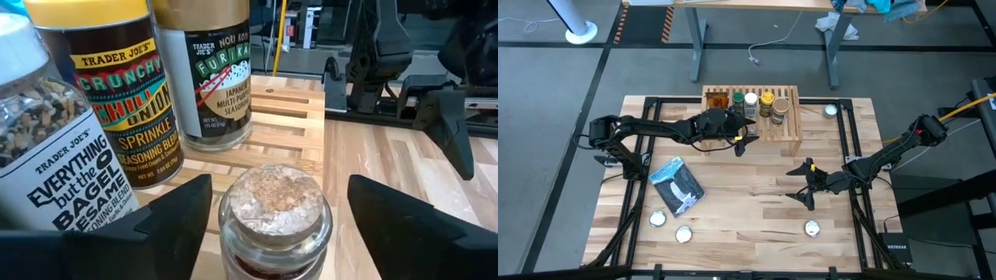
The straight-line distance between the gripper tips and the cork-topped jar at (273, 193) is 2.5 cm.
